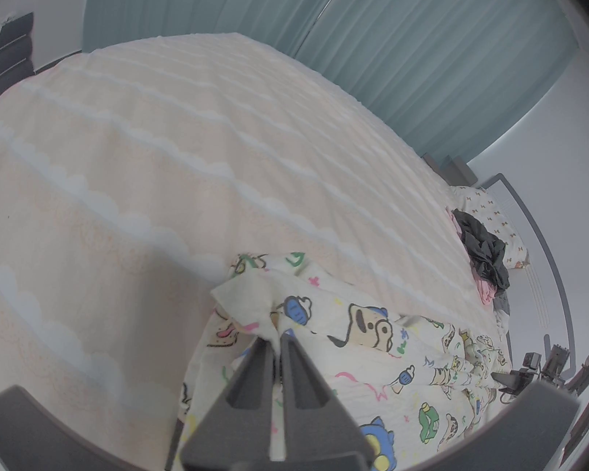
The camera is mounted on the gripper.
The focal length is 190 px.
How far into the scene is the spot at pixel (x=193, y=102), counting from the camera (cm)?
18 cm
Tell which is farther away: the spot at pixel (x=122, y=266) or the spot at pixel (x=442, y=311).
the spot at pixel (x=442, y=311)
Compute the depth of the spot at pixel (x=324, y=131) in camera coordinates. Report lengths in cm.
33 cm
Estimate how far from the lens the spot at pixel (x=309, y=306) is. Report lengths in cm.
11 cm
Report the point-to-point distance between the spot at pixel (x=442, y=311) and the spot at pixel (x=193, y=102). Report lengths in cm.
46 cm
